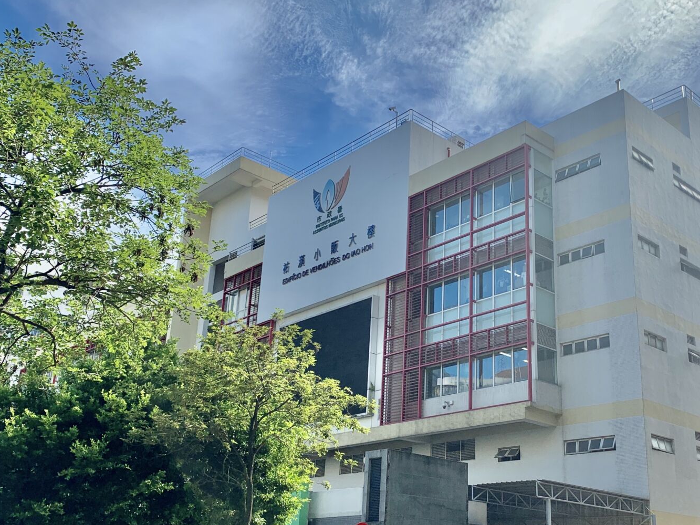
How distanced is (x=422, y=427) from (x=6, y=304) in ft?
79.1

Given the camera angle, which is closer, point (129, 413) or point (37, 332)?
point (37, 332)

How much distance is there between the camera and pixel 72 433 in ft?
67.0

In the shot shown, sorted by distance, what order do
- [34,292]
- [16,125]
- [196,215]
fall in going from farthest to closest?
[196,215], [34,292], [16,125]

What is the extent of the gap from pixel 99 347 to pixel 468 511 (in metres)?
14.4

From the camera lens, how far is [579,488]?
27.0 m

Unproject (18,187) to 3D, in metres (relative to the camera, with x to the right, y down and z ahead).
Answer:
(-5.30, -1.18, 13.16)

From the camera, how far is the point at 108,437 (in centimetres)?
2075

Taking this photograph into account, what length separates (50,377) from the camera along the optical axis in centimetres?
2543

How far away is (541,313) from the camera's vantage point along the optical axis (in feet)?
114

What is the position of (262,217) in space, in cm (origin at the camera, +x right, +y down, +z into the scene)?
(-618, -321, 5723)

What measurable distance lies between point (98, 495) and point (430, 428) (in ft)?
60.6

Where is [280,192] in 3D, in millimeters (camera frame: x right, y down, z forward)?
(-4374, -4408, 50695)

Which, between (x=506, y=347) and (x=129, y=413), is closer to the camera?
(x=129, y=413)

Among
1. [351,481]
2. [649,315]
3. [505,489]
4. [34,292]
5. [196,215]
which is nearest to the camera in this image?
[34,292]

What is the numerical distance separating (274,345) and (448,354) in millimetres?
19265

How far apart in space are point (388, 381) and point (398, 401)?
4.06 ft

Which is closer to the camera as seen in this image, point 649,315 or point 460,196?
point 649,315

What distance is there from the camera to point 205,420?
18.3 meters

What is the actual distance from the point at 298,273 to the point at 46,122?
34392 millimetres

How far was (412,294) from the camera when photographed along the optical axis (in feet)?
131

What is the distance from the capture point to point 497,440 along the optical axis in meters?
35.1

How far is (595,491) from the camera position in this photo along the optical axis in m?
27.1
